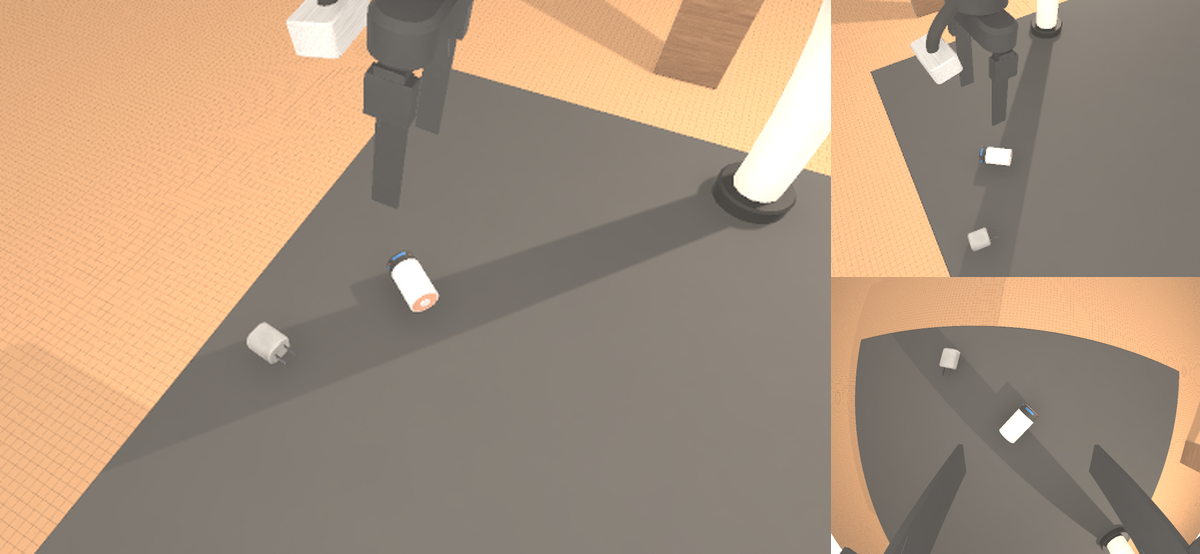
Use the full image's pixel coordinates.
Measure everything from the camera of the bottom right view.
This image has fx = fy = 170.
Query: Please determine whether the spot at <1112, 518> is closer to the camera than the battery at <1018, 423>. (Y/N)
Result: N
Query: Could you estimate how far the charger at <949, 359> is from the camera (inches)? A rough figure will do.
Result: I'd say 10 in.
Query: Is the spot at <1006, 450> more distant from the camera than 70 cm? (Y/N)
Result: N
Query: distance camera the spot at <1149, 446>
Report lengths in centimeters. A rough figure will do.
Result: It's 29 cm away.
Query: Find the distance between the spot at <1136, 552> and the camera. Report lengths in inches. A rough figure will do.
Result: 49 in.
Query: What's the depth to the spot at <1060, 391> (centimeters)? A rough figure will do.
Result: 28 cm from the camera.
